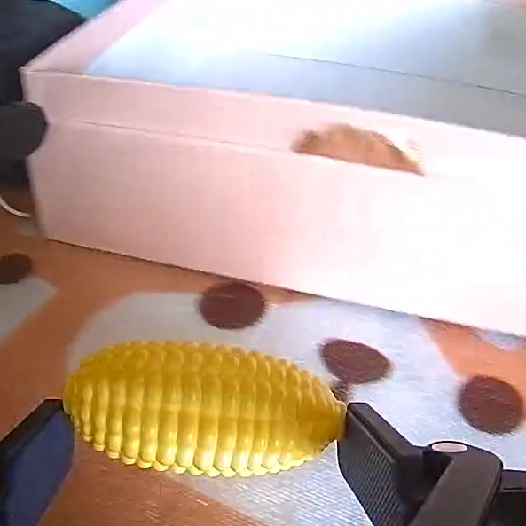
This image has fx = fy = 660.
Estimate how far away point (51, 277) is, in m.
0.221
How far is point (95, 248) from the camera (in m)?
0.233
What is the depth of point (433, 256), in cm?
18.7
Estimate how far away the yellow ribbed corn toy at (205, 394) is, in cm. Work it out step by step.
True span: about 2.7 cm
Edges: (195, 475), (212, 343)
Apparent span = sqrt((212 - 195)^2 + (475 - 343)^2) = 133 px
Distance = focal length * true span / apparent span = 660 * 2.7 / 133 = 13.4 cm
